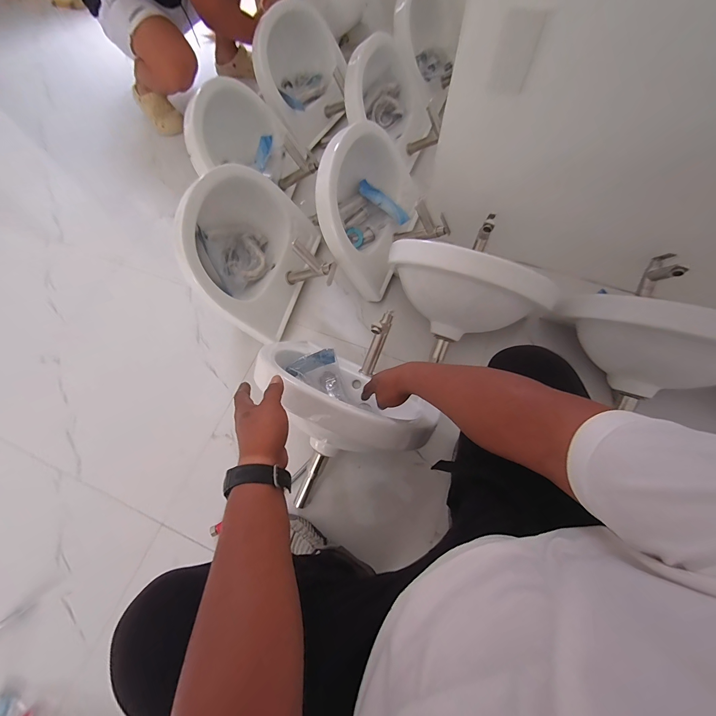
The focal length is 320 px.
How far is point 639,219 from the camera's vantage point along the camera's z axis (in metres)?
0.751

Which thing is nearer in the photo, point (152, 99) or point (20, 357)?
point (20, 357)

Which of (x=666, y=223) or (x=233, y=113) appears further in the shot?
(x=233, y=113)

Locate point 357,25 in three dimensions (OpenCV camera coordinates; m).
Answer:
(-0.003, -1.365, 1.326)

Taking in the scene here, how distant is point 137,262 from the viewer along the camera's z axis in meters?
1.103

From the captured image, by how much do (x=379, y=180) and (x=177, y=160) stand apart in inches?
37.42

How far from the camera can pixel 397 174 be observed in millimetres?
944

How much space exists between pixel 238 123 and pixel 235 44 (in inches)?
29.23

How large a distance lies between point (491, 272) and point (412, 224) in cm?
54.7

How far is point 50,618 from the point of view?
698mm

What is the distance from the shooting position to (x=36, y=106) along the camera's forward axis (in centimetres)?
149.8

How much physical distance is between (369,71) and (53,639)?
1731 millimetres

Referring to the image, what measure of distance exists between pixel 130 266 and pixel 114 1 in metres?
0.858

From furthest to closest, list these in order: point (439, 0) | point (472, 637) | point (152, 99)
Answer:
1. point (152, 99)
2. point (439, 0)
3. point (472, 637)

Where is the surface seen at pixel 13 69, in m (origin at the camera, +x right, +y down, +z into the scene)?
(-1.606, -1.344, 1.508)

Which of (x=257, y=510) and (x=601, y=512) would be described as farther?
(x=257, y=510)

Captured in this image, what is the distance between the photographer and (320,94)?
1187mm

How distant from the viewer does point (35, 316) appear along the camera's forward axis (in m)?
1.012

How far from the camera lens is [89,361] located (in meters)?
0.947

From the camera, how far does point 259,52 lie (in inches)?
40.53

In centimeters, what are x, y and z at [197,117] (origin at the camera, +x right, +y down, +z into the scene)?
(-43.4, -65.2, 87.4)

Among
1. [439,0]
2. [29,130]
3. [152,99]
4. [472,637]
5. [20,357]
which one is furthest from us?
[29,130]

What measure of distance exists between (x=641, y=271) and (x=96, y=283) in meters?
1.632
